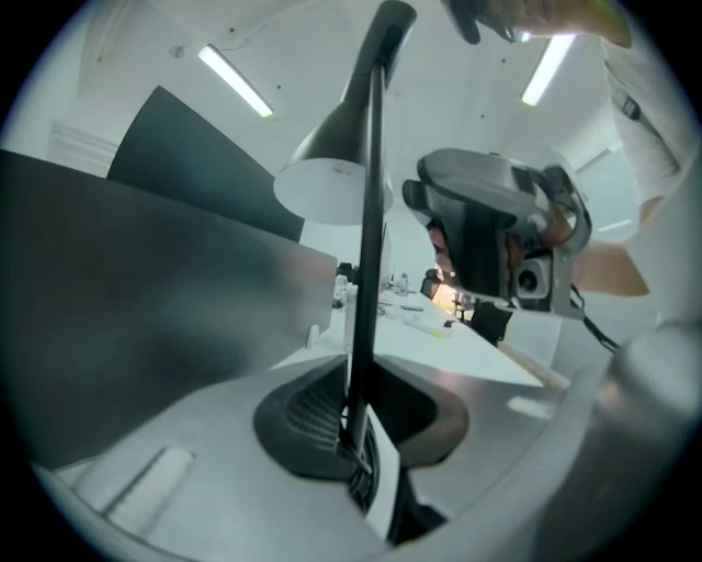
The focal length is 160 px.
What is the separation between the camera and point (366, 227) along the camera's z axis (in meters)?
0.095

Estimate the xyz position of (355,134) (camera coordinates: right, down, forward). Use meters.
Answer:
(0.003, -0.141, 0.132)

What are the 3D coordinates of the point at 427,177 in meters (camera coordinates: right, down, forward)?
(0.046, -0.061, 0.087)

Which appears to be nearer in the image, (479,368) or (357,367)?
(357,367)

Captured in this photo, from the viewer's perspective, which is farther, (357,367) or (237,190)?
(237,190)

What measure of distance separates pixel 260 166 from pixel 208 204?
0.189 meters

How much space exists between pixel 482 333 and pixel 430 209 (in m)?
1.628

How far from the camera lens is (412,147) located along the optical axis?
2761mm

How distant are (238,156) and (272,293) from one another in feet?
1.124

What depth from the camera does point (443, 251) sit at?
0.449ft

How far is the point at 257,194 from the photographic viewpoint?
1.302 ft

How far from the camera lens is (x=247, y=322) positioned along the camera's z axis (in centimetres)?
23.4

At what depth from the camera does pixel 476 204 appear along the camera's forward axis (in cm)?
9.6

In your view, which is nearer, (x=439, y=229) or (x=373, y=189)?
(x=373, y=189)

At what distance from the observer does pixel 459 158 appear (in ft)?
0.258

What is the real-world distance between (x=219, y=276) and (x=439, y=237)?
0.256 m

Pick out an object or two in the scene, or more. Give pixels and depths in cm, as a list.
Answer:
- pole [368, 220]: 9.5 cm

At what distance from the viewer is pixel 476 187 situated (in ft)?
0.267
